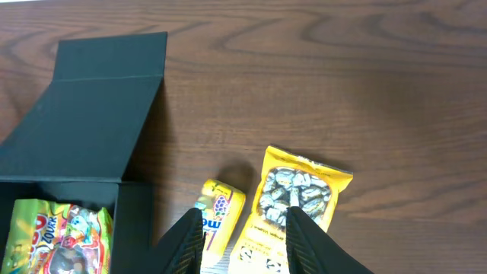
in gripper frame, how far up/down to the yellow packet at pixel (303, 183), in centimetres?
down by 10.6
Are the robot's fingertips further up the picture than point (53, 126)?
no
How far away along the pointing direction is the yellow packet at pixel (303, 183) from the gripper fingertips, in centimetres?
17.8
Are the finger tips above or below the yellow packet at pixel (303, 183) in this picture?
below
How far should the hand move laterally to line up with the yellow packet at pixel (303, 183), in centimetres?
right by 7.4
